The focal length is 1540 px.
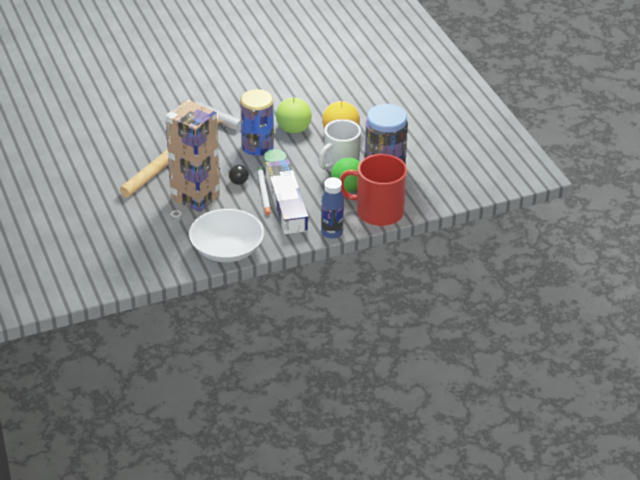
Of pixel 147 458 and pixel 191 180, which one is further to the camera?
pixel 147 458

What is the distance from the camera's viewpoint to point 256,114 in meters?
3.010

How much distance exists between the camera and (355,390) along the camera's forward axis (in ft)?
12.228

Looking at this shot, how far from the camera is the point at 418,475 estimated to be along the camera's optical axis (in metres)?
3.526

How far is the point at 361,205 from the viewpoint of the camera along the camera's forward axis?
2916mm

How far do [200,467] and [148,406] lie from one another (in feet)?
0.765

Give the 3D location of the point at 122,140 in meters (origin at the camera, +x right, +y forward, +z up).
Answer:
(-0.400, 3.117, 0.202)

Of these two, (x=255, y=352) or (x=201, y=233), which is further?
(x=255, y=352)

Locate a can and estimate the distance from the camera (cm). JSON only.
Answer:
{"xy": [257, 122], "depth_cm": 302.2}

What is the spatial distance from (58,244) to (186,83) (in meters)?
0.565

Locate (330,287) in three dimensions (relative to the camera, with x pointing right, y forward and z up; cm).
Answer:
(2.7, 400.7, -12.4)

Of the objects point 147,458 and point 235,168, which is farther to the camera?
point 147,458

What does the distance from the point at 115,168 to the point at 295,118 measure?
0.374 m

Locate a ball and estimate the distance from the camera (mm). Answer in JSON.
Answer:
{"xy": [238, 174], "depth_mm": 2985}

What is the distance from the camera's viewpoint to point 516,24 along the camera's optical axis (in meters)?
4.975

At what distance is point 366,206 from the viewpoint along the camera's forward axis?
2.905 m

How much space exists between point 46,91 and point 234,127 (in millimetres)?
427

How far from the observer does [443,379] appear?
375.9 centimetres

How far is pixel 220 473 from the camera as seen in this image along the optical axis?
3523 millimetres
